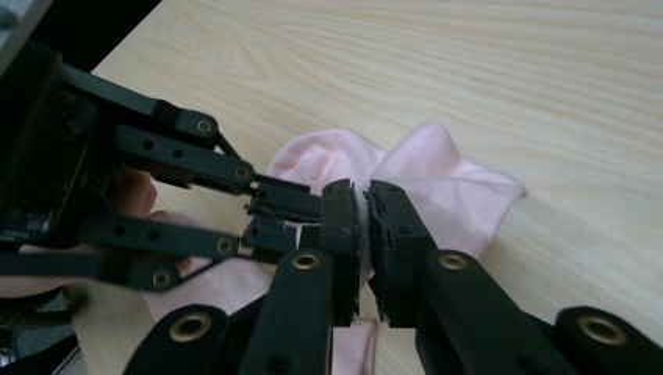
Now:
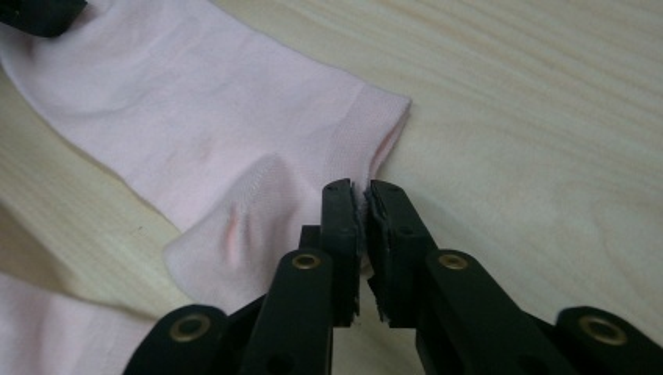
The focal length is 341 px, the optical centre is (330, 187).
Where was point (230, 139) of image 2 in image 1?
hidden
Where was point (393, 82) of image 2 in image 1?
[524, 156]
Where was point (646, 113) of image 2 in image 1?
out of view
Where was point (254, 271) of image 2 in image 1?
hidden
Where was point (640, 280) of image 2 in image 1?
out of view
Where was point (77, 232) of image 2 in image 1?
hidden
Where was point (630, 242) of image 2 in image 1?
out of view
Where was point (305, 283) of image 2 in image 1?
on the gripper
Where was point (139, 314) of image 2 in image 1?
hidden
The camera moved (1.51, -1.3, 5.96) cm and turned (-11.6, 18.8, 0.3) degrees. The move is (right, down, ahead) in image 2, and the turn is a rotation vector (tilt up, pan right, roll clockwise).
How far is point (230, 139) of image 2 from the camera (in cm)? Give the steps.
Match in image 1: hidden, so can't triangulate
Depth by eye ≈ 11.2 cm
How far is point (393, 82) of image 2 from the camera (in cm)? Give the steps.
Match in image 1: (524, 156)
Lens distortion: small
Corrected for the turn = (524, 156) rotated by (11.6, -18.8, -0.3) degrees = (399, 91)
Disparity in y = 91 - 82 = 9 px, too small to triangulate
Depth by eye ≈ 13.2 cm
